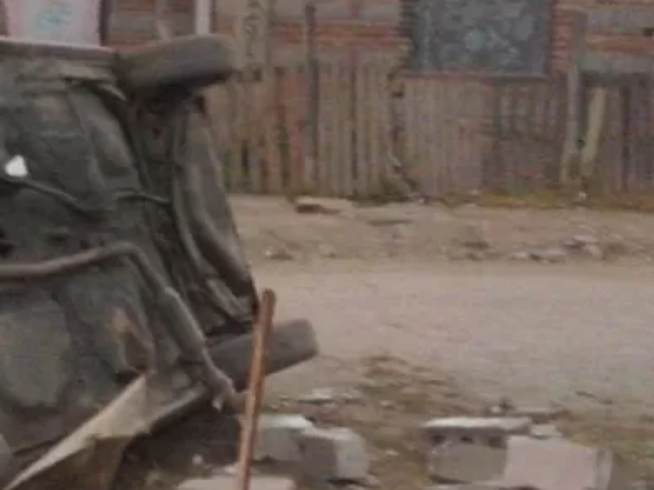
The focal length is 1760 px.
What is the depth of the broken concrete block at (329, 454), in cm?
603.5
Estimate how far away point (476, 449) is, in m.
6.145
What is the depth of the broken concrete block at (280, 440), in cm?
613.3
